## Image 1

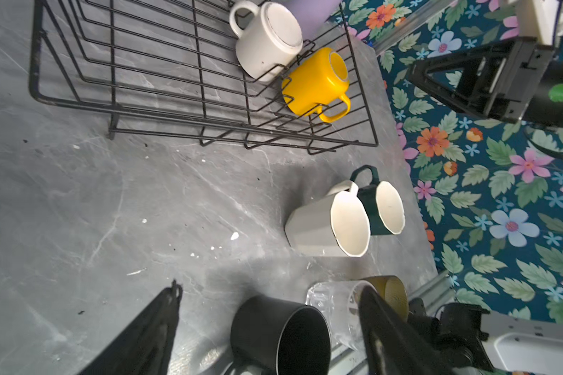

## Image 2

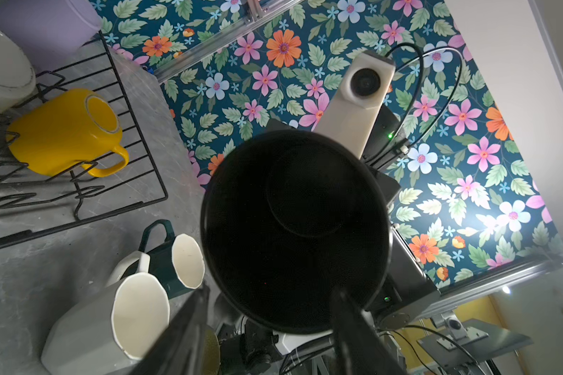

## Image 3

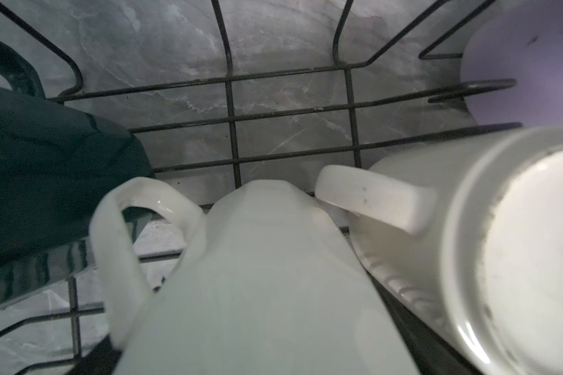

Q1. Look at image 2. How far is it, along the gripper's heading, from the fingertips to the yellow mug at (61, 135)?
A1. 8.3 in

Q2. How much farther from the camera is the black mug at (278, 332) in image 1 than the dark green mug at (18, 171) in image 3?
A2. 6.8 in

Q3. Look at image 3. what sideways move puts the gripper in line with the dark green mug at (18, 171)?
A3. 3.1 in to the left

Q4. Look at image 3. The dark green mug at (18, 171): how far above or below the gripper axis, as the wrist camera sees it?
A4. 2.1 in up

